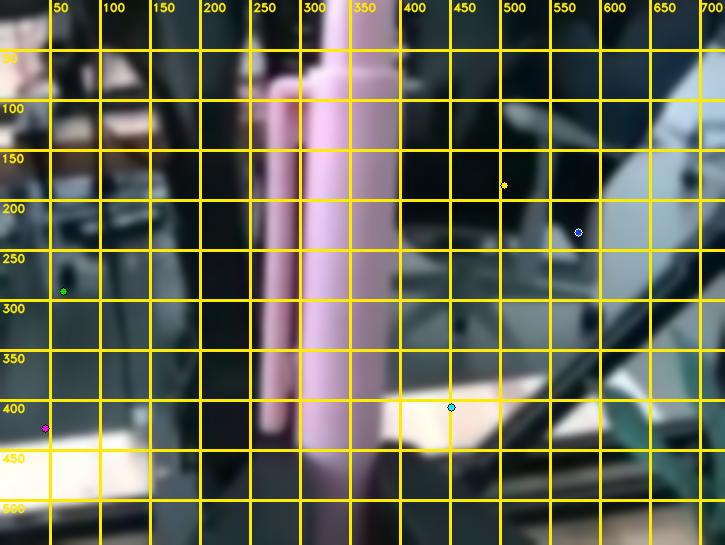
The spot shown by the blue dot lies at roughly 2.2 m from the camera.
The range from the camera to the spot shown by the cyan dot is 0.8 m.
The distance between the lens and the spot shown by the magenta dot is 2.1 m.
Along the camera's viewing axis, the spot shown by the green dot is 2.7 m out.
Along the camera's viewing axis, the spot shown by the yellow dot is 2.1 m out.
